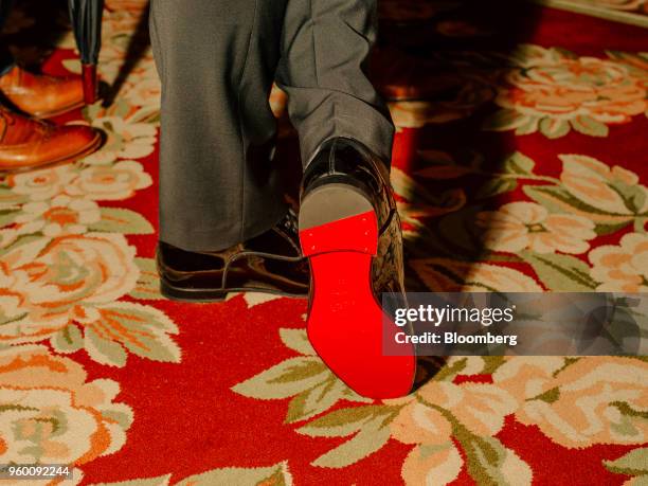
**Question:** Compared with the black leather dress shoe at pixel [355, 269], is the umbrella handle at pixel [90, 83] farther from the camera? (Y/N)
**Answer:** Y

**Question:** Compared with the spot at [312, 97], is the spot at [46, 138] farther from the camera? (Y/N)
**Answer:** Y

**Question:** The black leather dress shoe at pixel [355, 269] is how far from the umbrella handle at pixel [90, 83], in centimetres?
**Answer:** 90

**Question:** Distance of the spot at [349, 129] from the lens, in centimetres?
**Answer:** 121

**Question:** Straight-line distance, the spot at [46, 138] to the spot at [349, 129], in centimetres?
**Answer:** 72

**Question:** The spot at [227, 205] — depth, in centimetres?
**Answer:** 138

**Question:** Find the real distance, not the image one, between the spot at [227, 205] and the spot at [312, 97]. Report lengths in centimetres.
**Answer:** 21

